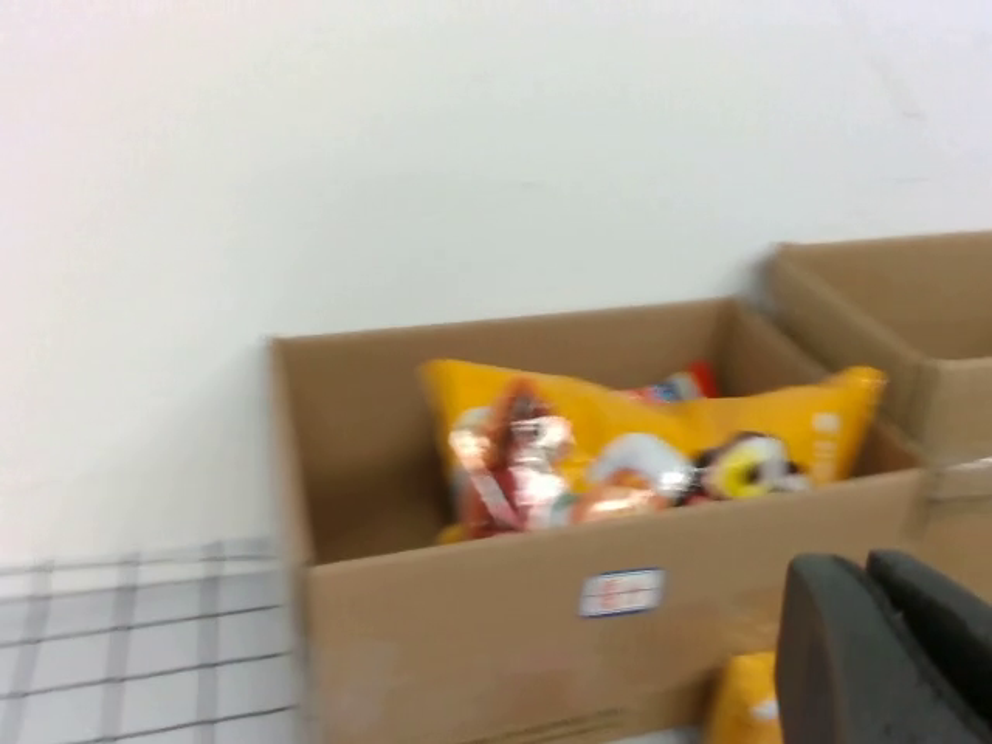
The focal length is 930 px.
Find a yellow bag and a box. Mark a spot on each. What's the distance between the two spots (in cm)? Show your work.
Yellow bag: at (546, 450), depth ≈ 44.5 cm
Box: at (453, 644), depth ≈ 41.9 cm
Offset in the image plane ≈ 9.5 cm
Depth offset = 44.5 − 41.9 = 2.6 cm
Distance = √(offset in the image plane² + depth offset²) = √(9.5² + 2.6²) = 9.8 cm
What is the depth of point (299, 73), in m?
0.500
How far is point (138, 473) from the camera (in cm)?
58.3
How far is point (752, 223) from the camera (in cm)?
62.5
